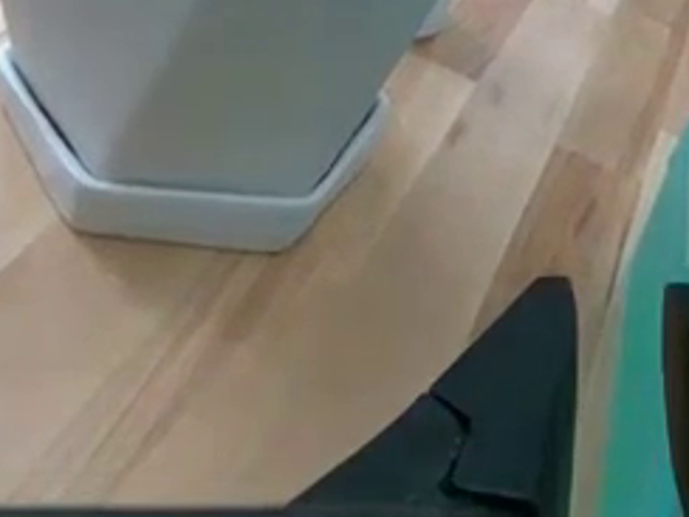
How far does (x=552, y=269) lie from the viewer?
1.136ft

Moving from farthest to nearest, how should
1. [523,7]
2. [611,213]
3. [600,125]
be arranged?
[523,7] → [600,125] → [611,213]

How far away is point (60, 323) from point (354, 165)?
0.11 m

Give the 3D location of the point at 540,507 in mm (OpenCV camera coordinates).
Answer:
(15, 18, 68)

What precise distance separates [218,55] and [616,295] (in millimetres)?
178

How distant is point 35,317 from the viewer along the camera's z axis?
11.49 inches

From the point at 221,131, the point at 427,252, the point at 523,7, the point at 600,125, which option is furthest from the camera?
the point at 523,7

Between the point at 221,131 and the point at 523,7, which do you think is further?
the point at 523,7

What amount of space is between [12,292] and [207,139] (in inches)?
2.82

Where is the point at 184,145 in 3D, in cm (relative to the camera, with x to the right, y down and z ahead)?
(-4.6, -3.4, 28.7)

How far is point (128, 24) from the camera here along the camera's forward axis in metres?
0.25

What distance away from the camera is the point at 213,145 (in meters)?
0.29

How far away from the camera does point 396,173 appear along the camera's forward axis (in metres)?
0.36

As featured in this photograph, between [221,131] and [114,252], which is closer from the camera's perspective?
[221,131]

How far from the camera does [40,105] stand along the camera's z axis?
0.31 metres

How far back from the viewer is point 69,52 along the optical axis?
282mm

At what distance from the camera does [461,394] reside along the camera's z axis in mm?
77

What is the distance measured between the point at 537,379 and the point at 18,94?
276 millimetres

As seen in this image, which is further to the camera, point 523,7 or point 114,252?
point 523,7

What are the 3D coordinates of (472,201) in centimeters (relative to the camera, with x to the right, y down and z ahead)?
(5.1, -2.2, 36.2)

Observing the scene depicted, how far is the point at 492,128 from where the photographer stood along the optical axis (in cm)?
39.9

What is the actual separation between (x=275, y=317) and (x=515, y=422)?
0.785ft

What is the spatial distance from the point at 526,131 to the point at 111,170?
0.611 ft
